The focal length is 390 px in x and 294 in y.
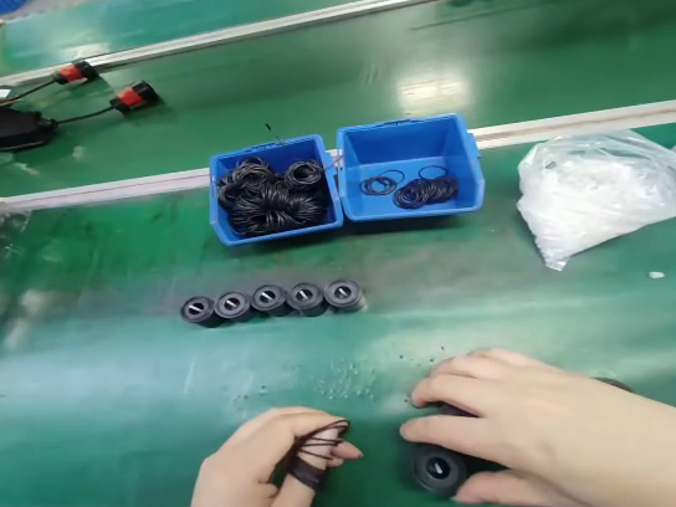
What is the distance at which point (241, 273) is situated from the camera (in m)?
0.392

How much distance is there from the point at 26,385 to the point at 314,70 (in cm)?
66.0

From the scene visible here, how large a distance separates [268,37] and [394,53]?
0.216 m

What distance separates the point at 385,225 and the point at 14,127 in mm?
589

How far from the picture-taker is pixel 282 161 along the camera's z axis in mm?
396

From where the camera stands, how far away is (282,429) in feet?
0.822

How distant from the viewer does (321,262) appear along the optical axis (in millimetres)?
386

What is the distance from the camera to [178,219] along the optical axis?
0.443 meters

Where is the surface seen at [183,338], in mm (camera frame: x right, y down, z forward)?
(-147, 105, 369)

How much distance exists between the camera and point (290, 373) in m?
0.334

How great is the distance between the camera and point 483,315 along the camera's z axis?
339 millimetres

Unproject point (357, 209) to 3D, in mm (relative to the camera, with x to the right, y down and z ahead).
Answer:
(19, -61, 406)

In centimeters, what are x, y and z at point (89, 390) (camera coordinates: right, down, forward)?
(-22.6, 16.3, 35.3)

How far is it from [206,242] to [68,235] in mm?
197

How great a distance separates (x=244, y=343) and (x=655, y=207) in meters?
0.346

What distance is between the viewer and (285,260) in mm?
394

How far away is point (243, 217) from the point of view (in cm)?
36.2
